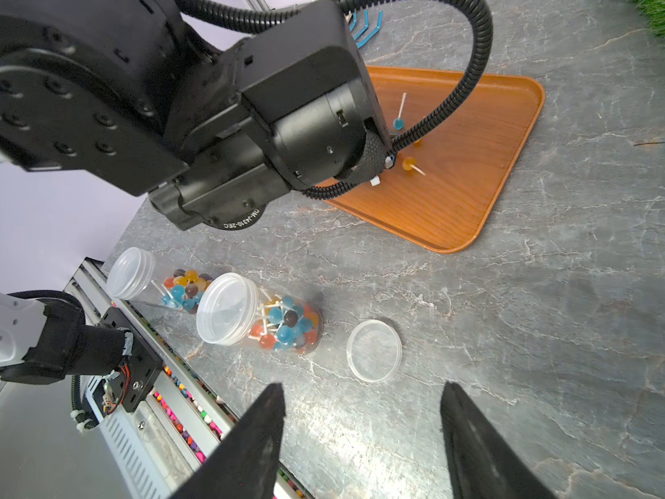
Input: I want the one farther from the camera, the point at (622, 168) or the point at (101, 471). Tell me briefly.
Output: My answer is the point at (101, 471).
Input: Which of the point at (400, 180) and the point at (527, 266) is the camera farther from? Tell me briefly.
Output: The point at (400, 180), I'd say.
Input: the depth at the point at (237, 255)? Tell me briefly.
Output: The camera is 44.3 cm from the point at (237, 255).
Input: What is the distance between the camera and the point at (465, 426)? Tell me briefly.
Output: It's 7.2 cm away.
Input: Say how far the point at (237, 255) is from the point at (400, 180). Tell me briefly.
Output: About 26.6 cm, straight-line.
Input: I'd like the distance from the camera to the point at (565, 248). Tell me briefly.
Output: 23.1 cm or so.
